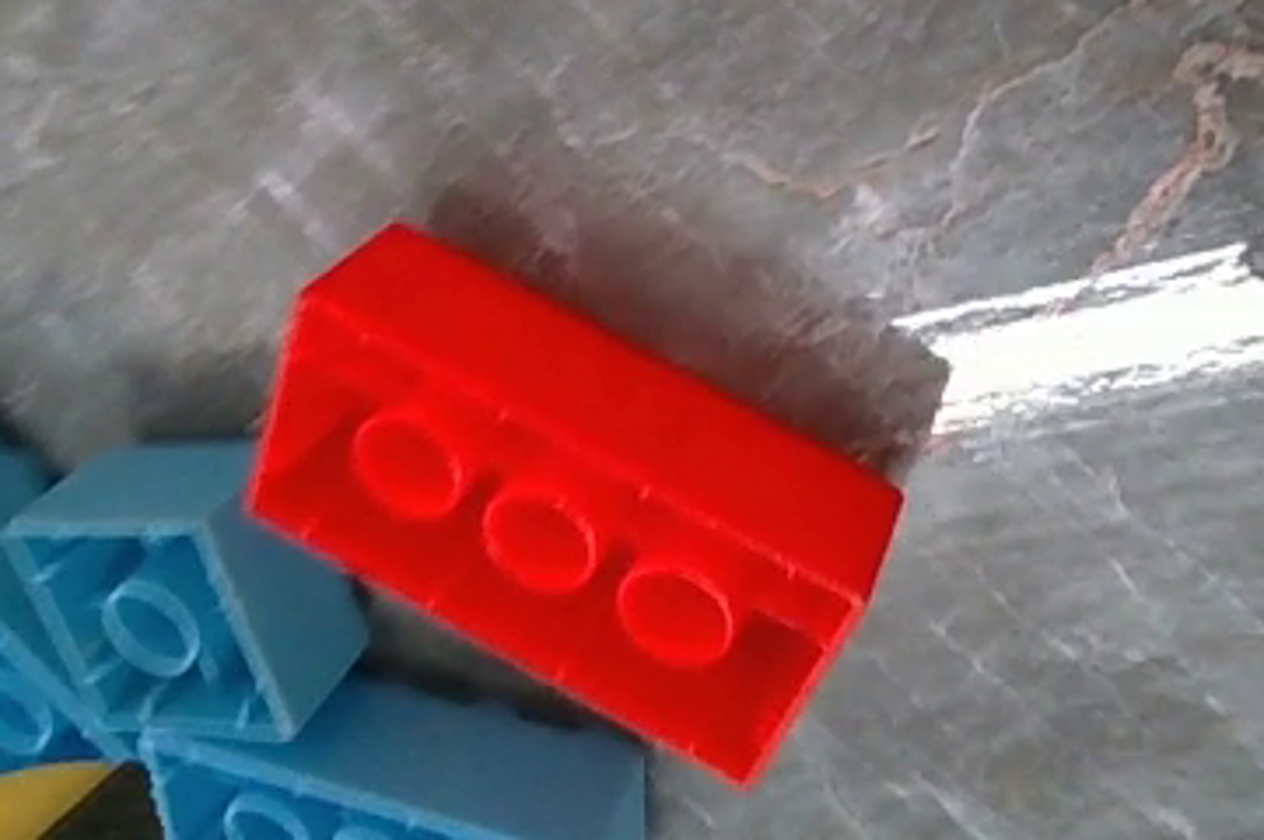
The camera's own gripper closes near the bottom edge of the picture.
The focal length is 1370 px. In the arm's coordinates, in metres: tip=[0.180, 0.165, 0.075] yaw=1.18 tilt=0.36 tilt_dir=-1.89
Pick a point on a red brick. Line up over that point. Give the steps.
Red brick: pixel (575, 498)
Where the gripper would land: (924, 389)
Error right in the picture ≈ -0.031 m
Error up in the picture ≈ -0.007 m
Picture right, in the arm's axes = (cos(yaw), sin(yaw)) = (cos(1.18), sin(1.18)) = (0.381, 0.925)
Picture up, in the arm's axes = (-sin(yaw), cos(yaw)) = (-0.925, 0.381)
Move = error right × picture right + error up × picture up = -0.031 × (0.381, 0.925) + (-0.007) × (-0.925, 0.381) = (-0.005, -0.031) m
Target = tip + move = (0.180, 0.165) + (-0.005, -0.031) = (0.175, 0.134) m
Distance to move = √((-0.005)² + (-0.031)²) = 0.031 m
Lined up before the move (within 0.02 m)? 0.031 ≥ 0.02, so no
